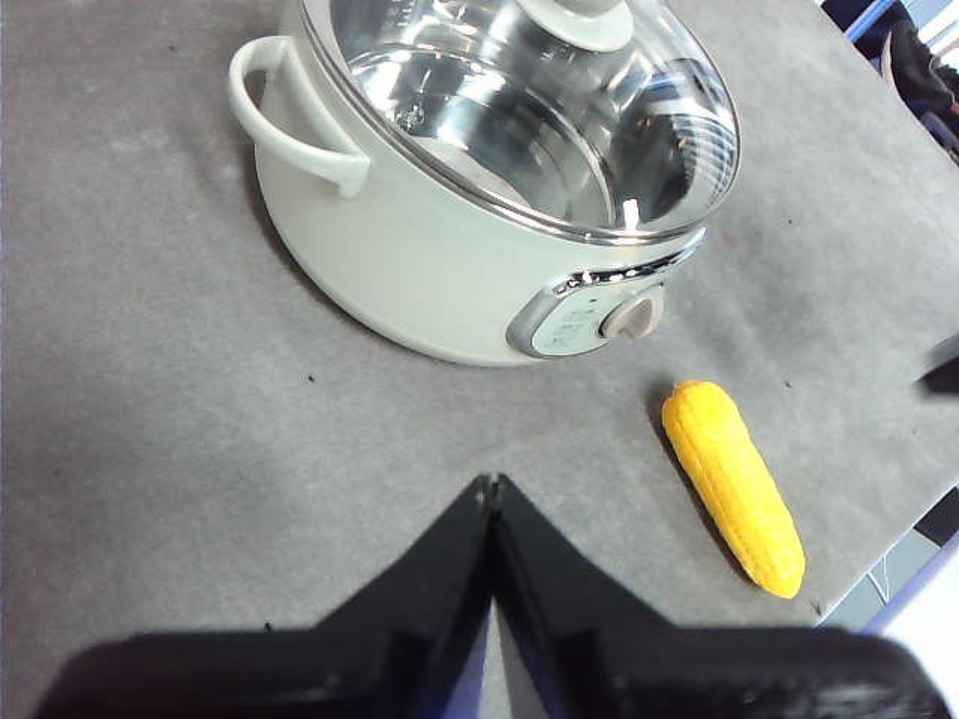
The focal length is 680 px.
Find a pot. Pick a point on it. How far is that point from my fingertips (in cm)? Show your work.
Where the fingertips would meet: pixel (490, 497), depth ~ 13.3 cm
Pot: pixel (436, 255), depth ~ 30.1 cm
Ahead = object depth - fingertip depth = 30.1 - 13.3 = 16.8 cm
Right of the fingertips ~ -2.4 cm
Down from the fingertips ~ -7.3 cm
Straight-line distance = sqrt(ahead**2 + right**2 + down**2) = sqrt(16.8**2 + (-2.4)**2 + (-7.3)**2) = 18.5 cm
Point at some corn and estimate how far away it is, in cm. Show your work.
Position in the image: (733, 486)
Edge pixels: (681, 382), (790, 597)
Apparent size = sqrt((790 - 681)**2 + (597 - 382)**2) = 241 px
Physical size ~ 13.9 cm
Depth = focal length * physical size / apparent size = 680 * 13.9 / 241 = 39.2 cm
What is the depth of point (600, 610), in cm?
8.1
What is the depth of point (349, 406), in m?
0.362
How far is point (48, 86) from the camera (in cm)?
38.4
